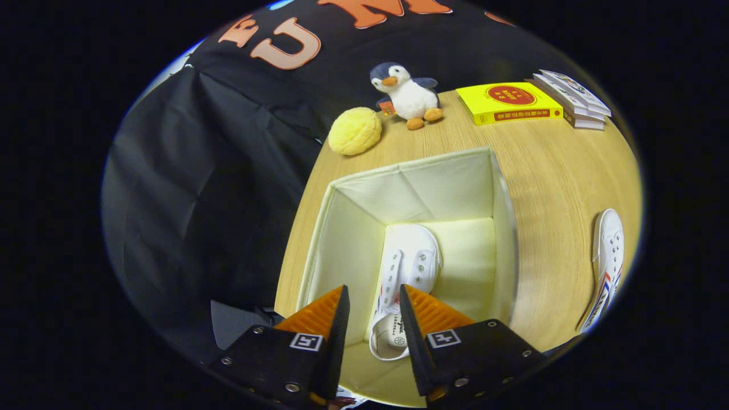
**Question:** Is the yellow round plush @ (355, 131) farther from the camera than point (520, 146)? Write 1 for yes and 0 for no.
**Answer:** 1

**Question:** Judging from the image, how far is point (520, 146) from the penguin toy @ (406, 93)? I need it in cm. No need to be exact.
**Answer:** 31

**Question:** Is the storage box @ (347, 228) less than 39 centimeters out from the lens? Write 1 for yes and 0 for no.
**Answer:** 1

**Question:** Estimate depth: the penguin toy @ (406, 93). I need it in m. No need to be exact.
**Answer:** 0.37

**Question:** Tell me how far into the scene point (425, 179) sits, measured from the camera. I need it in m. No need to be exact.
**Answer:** 0.19

